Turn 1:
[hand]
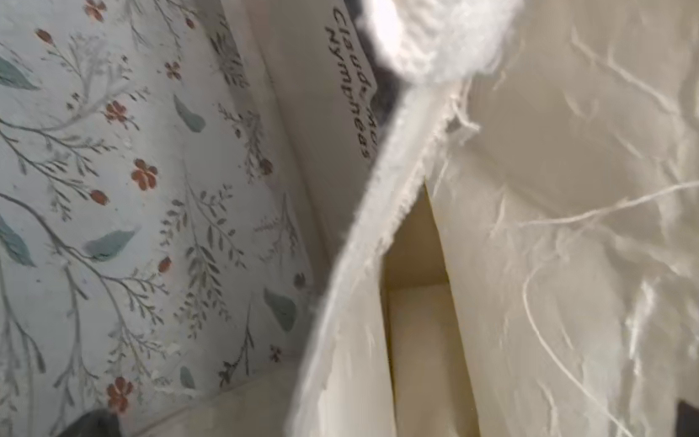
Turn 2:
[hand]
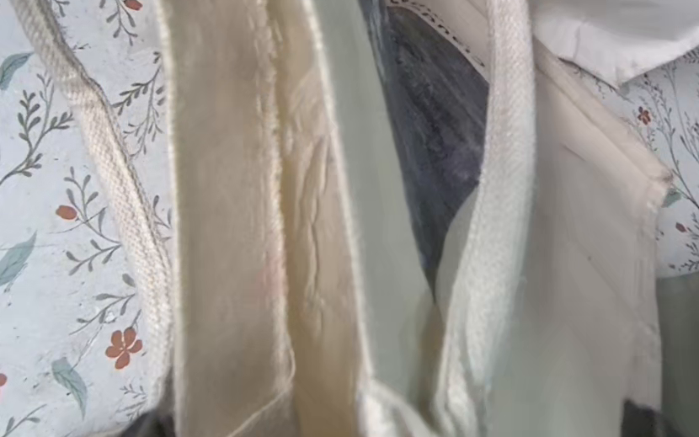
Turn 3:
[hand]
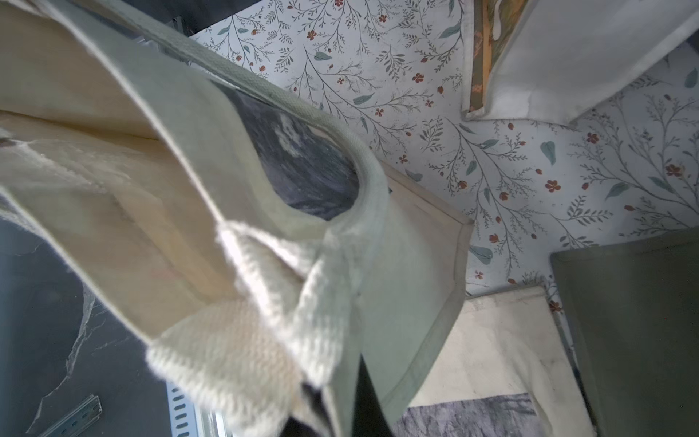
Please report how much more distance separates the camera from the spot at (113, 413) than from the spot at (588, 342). 8 centimeters.
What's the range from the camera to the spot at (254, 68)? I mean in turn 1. 42 centimeters.
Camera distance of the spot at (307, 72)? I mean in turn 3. 43 centimeters.
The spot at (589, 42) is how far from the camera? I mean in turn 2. 42 centimeters.
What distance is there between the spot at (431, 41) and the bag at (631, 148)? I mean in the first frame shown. 9 centimeters.
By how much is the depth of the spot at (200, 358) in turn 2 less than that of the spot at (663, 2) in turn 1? 2 centimeters.
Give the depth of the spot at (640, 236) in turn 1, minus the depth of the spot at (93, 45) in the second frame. -22 centimeters.
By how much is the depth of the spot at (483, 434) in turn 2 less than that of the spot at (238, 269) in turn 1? 28 centimeters.
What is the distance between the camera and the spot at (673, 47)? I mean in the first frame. 12 centimeters.
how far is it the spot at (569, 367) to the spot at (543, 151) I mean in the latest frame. 25 centimeters.
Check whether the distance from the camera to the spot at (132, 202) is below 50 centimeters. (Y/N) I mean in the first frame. Y.
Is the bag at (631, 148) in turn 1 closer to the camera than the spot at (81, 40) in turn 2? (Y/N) Y.
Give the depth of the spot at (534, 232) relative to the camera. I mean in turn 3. 32 centimeters.
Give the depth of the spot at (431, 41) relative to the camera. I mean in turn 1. 7 centimeters.
